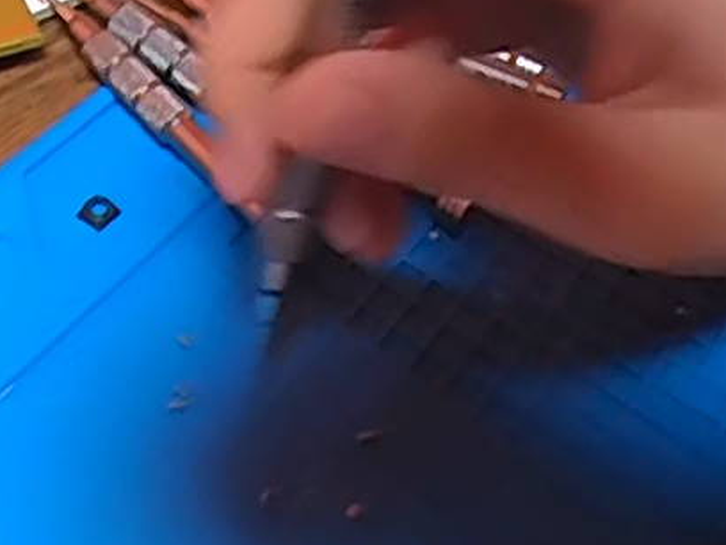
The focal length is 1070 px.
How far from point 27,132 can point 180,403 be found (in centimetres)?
8.2

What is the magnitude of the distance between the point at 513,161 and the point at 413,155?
0.54 inches

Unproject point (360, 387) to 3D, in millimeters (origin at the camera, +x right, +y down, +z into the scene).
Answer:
(-1, 23, 219)

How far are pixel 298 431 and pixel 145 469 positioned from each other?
30 mm

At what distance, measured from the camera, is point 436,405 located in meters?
0.22

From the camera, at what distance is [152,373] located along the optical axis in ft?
0.70

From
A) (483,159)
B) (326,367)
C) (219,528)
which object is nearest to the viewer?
(483,159)

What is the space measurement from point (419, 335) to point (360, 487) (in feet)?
0.12

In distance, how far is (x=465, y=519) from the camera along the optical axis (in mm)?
207

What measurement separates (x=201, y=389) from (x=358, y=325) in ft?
0.12

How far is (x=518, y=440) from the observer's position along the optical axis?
8.58 inches

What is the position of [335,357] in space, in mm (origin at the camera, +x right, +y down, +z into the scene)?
(-6, 17, 223)

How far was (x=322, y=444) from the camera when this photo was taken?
8.26 inches

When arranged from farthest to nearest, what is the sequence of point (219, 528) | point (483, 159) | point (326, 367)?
point (326, 367) > point (219, 528) > point (483, 159)

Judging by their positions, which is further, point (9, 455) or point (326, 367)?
point (326, 367)

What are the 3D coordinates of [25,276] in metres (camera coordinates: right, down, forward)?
(-0.072, 0.001, 0.222)

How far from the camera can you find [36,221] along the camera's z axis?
23.0 centimetres

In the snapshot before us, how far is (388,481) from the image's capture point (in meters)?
0.21

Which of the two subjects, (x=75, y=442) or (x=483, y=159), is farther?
(x=75, y=442)

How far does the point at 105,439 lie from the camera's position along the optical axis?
204mm

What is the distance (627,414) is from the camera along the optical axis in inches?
8.85

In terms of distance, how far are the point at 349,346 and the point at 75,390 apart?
0.185ft

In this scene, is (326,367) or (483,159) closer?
(483,159)
